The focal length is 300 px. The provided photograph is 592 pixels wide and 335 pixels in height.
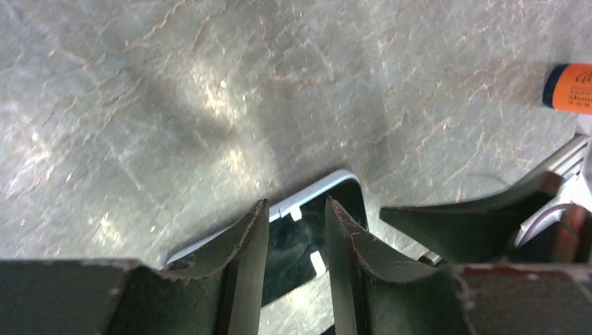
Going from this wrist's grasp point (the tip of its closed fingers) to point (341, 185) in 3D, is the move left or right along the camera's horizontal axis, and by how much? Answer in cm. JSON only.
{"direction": "right", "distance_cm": 3.2}

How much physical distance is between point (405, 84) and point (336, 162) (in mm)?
86

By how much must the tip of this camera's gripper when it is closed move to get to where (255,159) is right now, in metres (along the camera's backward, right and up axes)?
(-0.049, -0.028, 0.024)

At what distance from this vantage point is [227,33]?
0.16 m

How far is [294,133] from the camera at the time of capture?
8.17 inches

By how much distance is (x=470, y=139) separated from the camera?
0.32 m

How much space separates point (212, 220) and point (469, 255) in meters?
0.18

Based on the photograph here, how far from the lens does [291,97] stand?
0.20 meters

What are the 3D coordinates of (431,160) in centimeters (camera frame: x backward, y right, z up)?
(-29.9, 12.9, 0.8)

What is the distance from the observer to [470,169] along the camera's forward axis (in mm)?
344

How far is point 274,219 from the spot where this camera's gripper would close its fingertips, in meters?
0.06

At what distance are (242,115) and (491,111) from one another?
281 millimetres

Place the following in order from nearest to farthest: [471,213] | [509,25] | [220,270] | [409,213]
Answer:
[220,270], [471,213], [409,213], [509,25]

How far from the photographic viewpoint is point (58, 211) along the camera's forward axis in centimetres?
15.1

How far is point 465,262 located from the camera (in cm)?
21.8

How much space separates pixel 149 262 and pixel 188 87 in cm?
11.0

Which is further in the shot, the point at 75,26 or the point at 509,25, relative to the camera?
the point at 509,25

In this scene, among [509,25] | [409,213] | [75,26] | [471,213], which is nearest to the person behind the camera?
[75,26]

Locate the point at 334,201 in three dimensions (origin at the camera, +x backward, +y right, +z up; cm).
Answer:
(-13.9, 1.5, -1.5)

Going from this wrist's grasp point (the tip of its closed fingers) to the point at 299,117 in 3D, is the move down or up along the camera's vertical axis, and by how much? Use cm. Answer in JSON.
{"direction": "up", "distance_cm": 5.3}

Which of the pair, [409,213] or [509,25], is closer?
[409,213]

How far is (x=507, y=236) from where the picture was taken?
18.4 centimetres

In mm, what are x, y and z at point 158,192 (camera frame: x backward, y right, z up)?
(-174, -82, -14)

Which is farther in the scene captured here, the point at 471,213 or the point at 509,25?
the point at 509,25

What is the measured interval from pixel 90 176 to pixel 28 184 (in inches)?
0.96

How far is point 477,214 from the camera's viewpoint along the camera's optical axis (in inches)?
7.47

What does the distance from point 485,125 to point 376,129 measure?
6.42 inches
